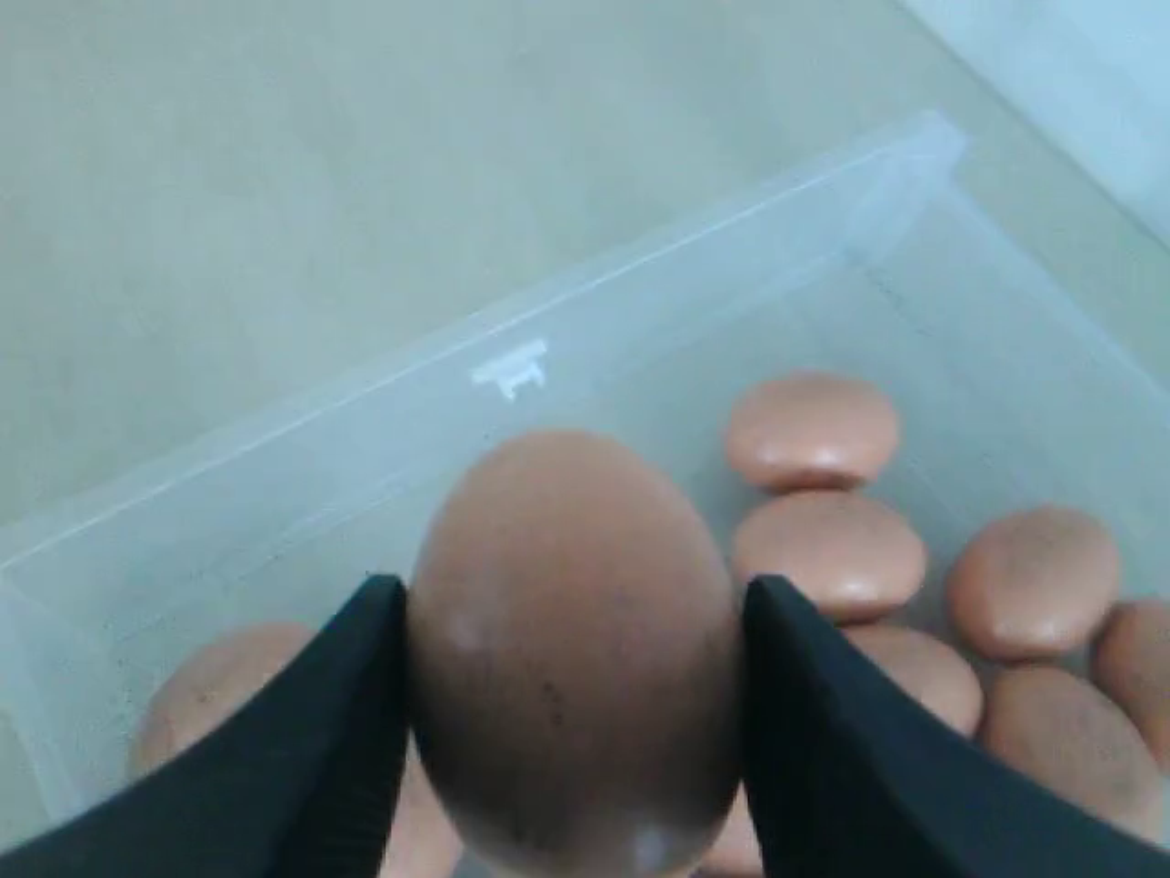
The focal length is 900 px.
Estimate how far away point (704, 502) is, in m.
0.315
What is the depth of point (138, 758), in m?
0.226
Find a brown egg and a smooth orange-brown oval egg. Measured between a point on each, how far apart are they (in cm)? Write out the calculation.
Brown egg: pixel (574, 602), depth: about 9.9 cm
Smooth orange-brown oval egg: pixel (1050, 723), depth: about 24.1 cm
Difference across the image: about 14.0 cm
Depth difference = 24.1 - 9.9 = 14.2 cm
Distance = sqrt(difference across the image^2 + depth difference^2) = sqrt(14.0^2 + 14.2^2) = 19.9 cm
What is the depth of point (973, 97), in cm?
43.8
